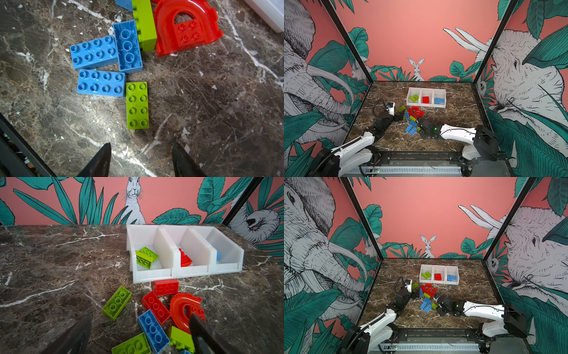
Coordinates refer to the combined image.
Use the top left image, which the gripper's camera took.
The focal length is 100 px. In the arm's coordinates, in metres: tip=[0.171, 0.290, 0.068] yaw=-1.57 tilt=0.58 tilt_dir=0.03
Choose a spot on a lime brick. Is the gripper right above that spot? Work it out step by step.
Lime brick: at (137, 105)
Where the gripper would land: (140, 131)
Gap right in the picture: about -0.004 m
Gap up in the picture: about 0.037 m
Picture right, in the arm's axes = (cos(yaw), sin(yaw)) = (cos(-1.57), sin(-1.57)) = (0.001, -1.000)
Picture up, in the arm's axes = (-sin(yaw), cos(yaw)) = (1.000, 0.001)
Move = gap right * picture right + gap up * picture up = -0.004 * (0.001, -1.000) + 0.037 * (1.000, 0.001) = (0.037, 0.004) m
Goal = tip + move = (0.171, 0.290) + (0.037, 0.004) = (0.208, 0.294) m
Distance to move = sqrt(0.037^2 + 0.004^2) = 0.037 m
Lined up (within 0.02 m)? 0.037 >= 0.02, so no
